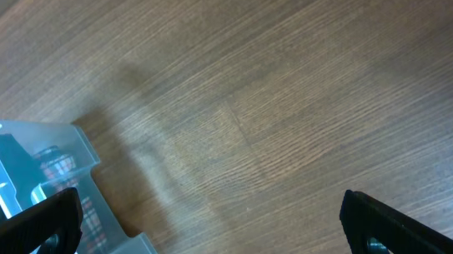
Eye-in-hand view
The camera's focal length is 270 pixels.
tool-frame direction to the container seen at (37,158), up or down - down
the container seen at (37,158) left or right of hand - left
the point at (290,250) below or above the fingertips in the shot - below
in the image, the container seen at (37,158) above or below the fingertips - above
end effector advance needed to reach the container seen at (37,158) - 16 cm
